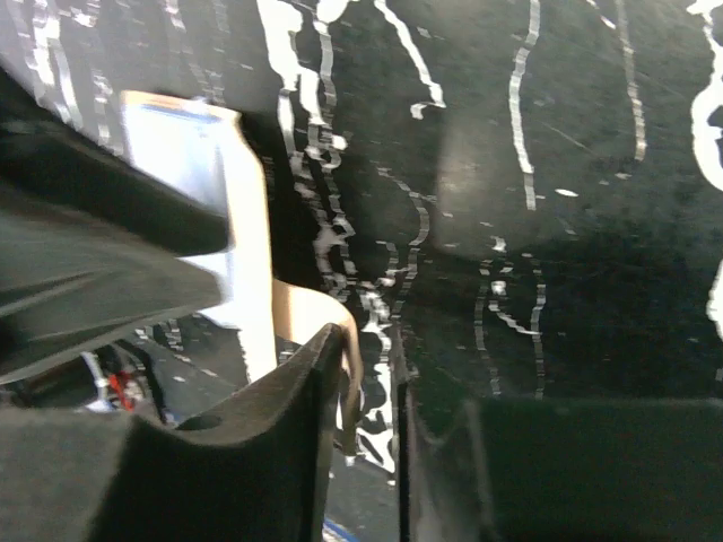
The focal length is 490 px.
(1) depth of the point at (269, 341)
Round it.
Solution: 21 centimeters.
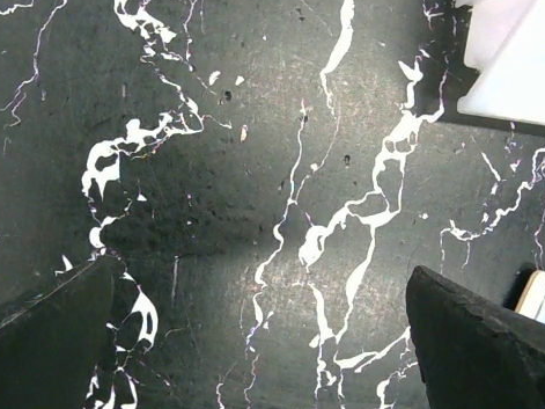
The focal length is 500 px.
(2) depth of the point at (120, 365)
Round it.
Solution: 24 centimeters.
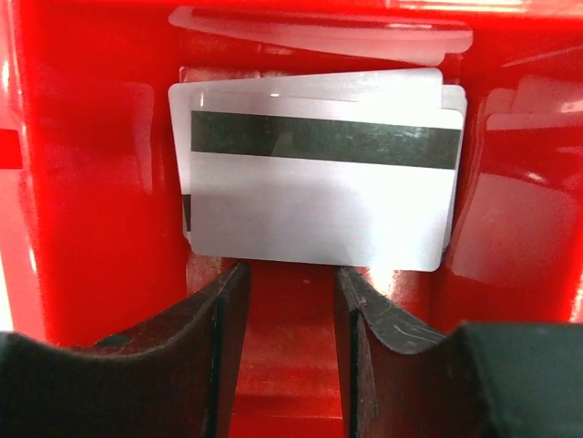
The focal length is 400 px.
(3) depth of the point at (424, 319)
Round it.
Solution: 16 centimeters.
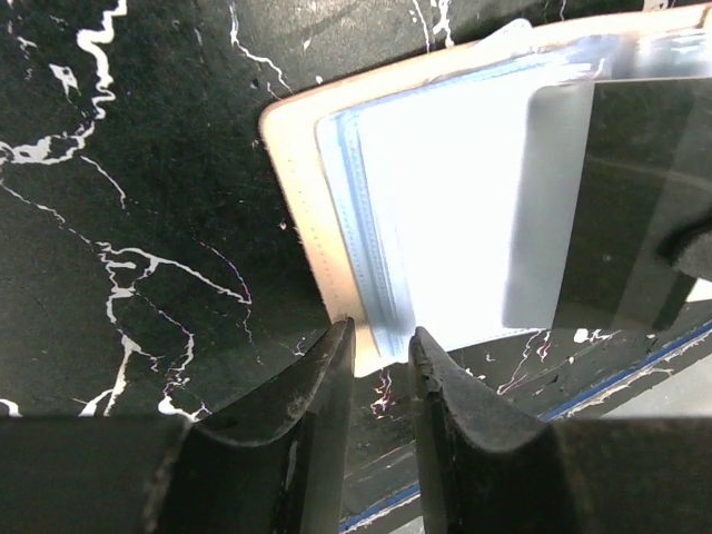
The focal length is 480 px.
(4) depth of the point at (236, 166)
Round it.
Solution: 11 centimeters.
